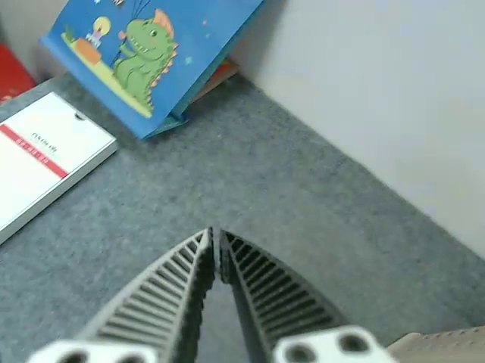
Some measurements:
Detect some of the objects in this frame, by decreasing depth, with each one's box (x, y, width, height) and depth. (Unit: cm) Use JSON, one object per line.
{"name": "orange book", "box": [192, 58, 46, 44], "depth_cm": 53.2}
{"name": "blue dinosaur gift bag", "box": [41, 0, 222, 138], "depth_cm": 40.9}
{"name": "white box", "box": [0, 92, 117, 152], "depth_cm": 37.7}
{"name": "red object", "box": [0, 124, 68, 54], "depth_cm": 37.1}

